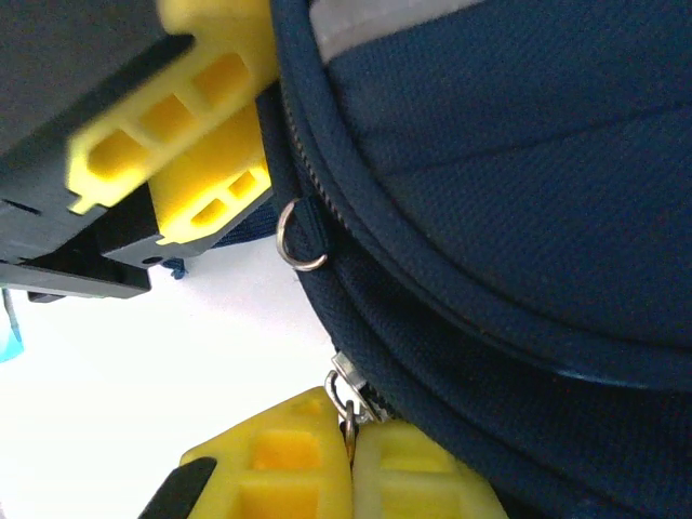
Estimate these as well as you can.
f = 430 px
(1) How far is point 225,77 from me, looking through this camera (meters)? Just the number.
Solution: 0.070
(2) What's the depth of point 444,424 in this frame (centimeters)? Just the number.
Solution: 6.3
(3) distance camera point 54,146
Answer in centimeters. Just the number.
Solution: 6.1
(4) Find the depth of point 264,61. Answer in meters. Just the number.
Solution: 0.071
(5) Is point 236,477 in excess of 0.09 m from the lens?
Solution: no
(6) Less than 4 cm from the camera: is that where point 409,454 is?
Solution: no
